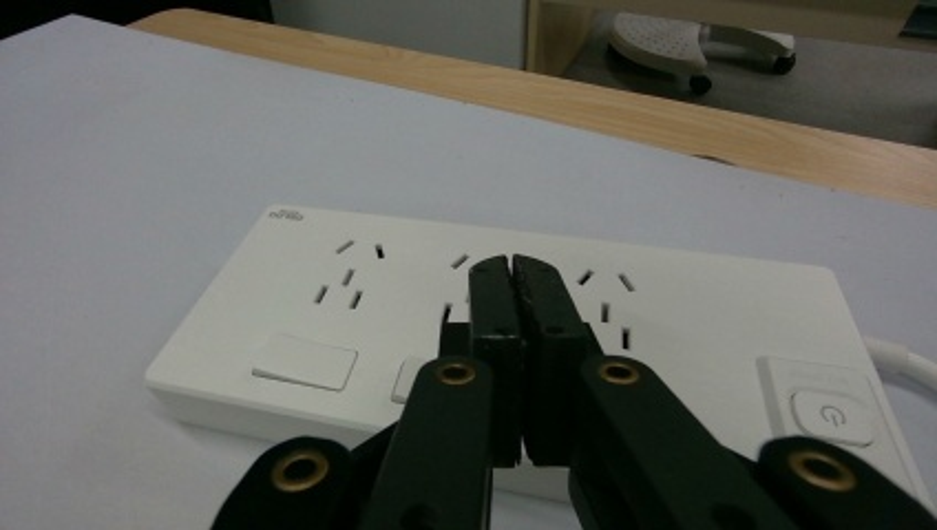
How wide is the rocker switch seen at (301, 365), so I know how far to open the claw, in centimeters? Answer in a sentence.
The width across the rocker switch seen at (301, 365) works out to 1.3 centimeters.
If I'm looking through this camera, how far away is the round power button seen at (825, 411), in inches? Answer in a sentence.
Seen from the camera, the round power button seen at (825, 411) lies at a depth of 4.9 inches.
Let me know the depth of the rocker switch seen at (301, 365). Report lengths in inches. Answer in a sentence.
The distance from the camera to the rocker switch seen at (301, 365) is 5.6 inches.
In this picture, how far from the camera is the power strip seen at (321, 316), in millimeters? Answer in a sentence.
The power strip seen at (321, 316) is at a depth of 156 millimeters.
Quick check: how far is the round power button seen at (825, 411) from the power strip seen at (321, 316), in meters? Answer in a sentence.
The round power button seen at (825, 411) and the power strip seen at (321, 316) are 0.146 meters apart.
